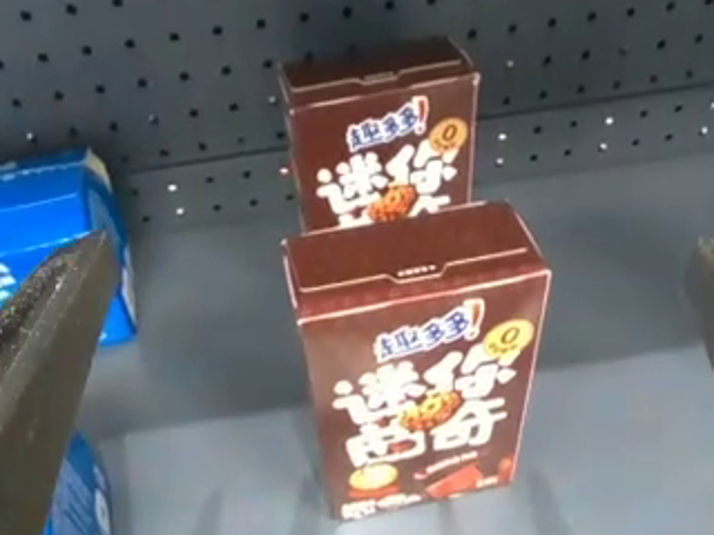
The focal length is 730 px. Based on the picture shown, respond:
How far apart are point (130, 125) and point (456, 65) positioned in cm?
21.2

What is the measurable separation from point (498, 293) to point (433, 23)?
0.23 metres

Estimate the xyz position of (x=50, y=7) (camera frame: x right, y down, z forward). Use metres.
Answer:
(-0.173, -0.147, 0.411)

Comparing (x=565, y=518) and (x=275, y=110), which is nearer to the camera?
(x=565, y=518)

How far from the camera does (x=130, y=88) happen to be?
0.45 metres

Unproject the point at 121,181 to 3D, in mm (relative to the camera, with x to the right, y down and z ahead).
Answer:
(-160, -59, 494)

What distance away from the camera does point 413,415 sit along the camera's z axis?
1.035 feet

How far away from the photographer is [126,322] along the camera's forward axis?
43.5 centimetres

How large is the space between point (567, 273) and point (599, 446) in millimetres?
124

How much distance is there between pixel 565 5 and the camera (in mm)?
449

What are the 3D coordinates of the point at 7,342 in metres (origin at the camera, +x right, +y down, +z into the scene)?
(-0.046, 0.010, 0.095)

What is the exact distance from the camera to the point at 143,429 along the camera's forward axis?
1.289ft

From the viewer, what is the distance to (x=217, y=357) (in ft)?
1.40

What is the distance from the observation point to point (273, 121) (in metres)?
0.48

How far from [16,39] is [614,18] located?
0.36m

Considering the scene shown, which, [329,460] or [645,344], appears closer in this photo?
[329,460]

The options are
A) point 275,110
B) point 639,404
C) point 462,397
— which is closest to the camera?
point 462,397

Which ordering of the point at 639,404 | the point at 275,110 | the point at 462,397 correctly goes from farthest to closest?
1. the point at 275,110
2. the point at 639,404
3. the point at 462,397

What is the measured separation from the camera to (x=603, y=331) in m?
0.42

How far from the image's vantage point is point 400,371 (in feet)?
0.97

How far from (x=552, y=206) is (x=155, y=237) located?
0.28 metres

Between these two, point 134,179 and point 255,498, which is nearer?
point 255,498

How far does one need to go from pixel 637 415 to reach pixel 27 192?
367mm
